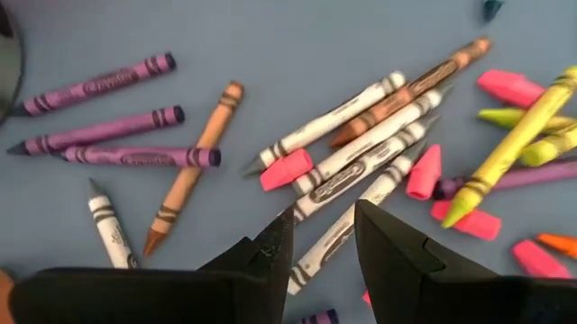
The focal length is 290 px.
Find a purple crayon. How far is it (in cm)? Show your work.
Position in the image: (157, 66)
Opposite edges: (12, 114), (174, 59)
Size in the image = sqrt((174 - 12)**2 + (114 - 59)**2) = 171 px
Real size ~ 9.1 cm
Distance from the camera = focal length * real size / size in the image = 290 * 9.1 / 171 = 15.4 cm
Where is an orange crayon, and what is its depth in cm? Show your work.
Position in the image: (478, 48)
Opposite edges: (330, 144), (489, 40)
Size in the image = sqrt((489 - 330)**2 + (144 - 40)**2) = 190 px
Real size ~ 9.2 cm
Distance from the camera = focal length * real size / size in the image = 290 * 9.2 / 190 = 14.0 cm
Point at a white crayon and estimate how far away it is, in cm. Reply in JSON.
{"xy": [325, 247], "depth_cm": 12.6}
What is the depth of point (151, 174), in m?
0.143
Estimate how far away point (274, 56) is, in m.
0.152
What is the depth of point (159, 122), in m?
0.144
